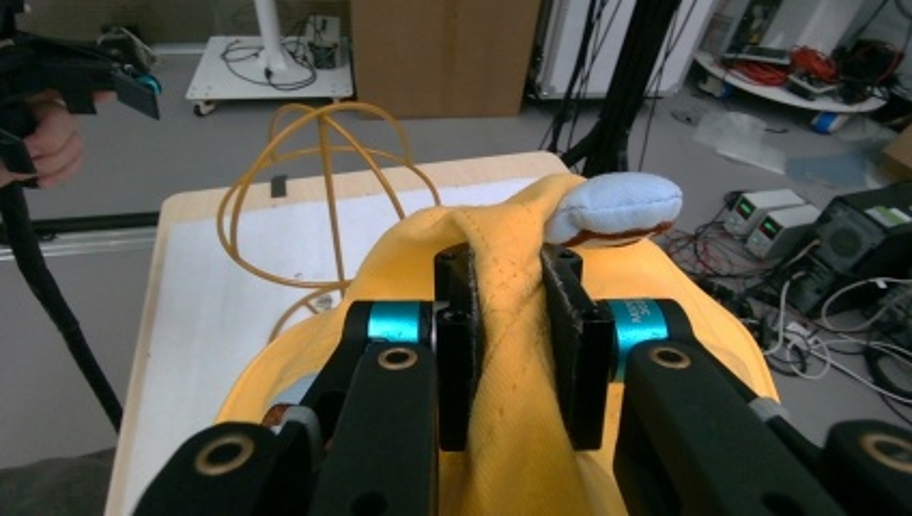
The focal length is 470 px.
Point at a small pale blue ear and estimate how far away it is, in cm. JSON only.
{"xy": [622, 207], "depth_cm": 12.0}
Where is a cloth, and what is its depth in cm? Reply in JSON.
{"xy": [521, 474], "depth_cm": 7.4}
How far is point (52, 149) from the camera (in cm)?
35.8
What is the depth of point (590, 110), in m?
2.175
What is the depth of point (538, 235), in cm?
11.5
